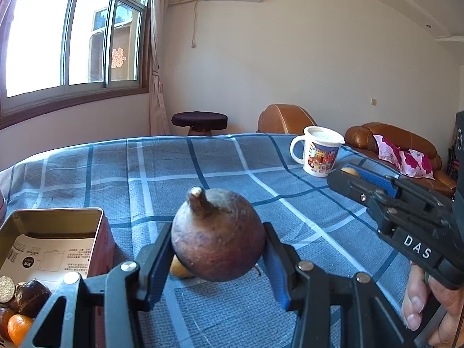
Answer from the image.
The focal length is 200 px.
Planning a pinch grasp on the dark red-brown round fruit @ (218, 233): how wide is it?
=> 0.046 m.
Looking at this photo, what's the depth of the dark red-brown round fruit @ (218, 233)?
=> 0.085 m.
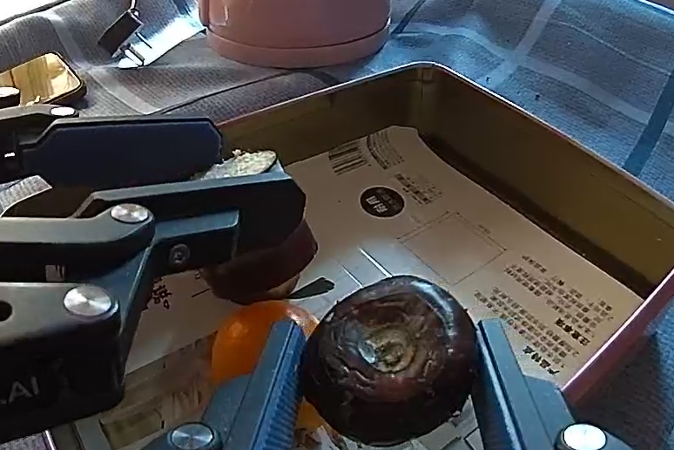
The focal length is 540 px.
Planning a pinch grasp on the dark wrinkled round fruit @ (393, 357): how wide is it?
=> 0.037 m.
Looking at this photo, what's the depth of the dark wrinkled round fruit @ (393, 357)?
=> 0.104 m.
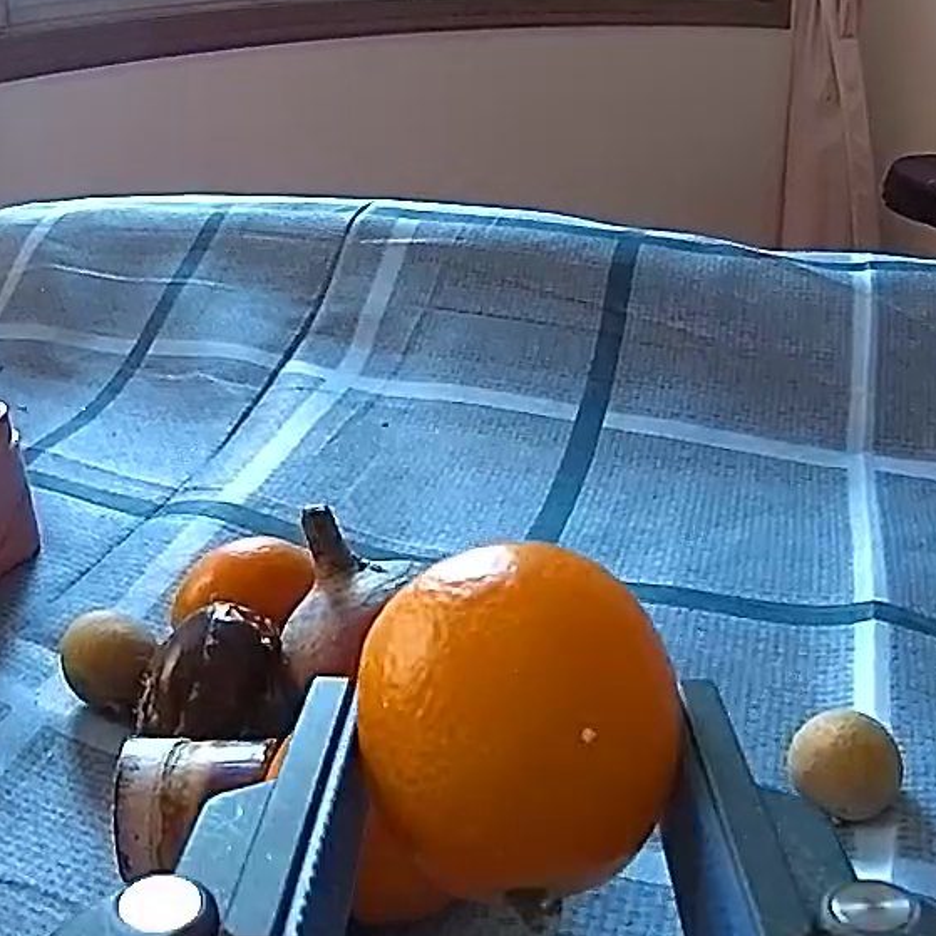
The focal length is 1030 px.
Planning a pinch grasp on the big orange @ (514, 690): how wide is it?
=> 0.032 m.
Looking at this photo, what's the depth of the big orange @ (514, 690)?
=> 0.097 m.
